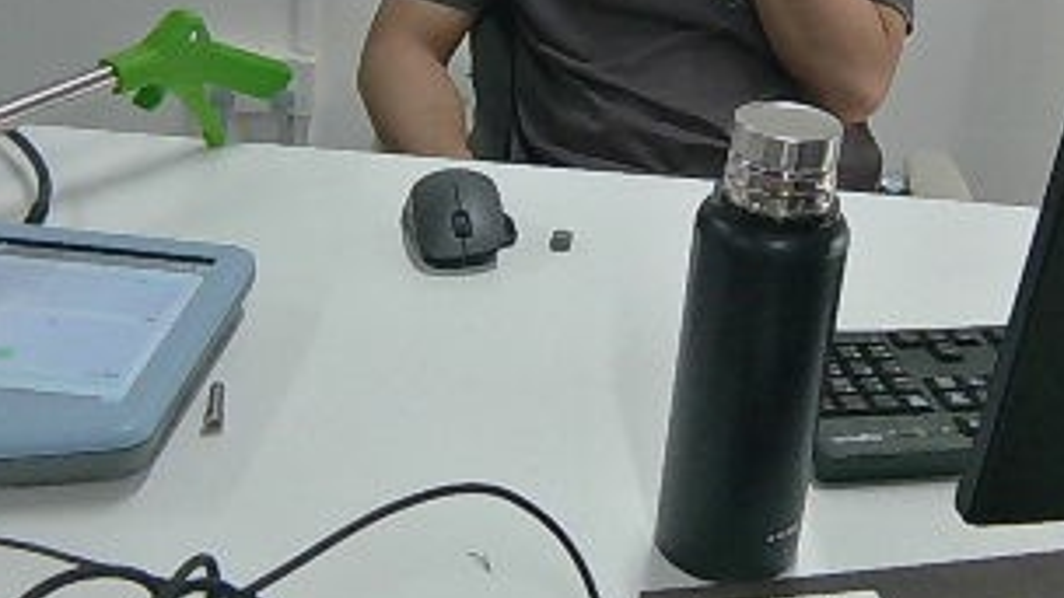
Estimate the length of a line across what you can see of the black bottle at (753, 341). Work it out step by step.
Physical span ≈ 6.3 cm
Endpoints: (684, 332), (823, 351)
Apparent span = √((823 - 684)² + (351 - 332)²) = 140 px
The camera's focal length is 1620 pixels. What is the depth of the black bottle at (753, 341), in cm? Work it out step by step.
Distance from the camera = focal length × physical span / apparent span = 1620 × 6.3 / 140 = 72.9 cm
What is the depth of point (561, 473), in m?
0.84
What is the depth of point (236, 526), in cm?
76.8
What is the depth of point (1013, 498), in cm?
60.0
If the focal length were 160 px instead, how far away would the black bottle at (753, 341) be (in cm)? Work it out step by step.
Distance from the camera = focal length × physical span / apparent span = 160 × 6.3 / 140 = 7.2 cm
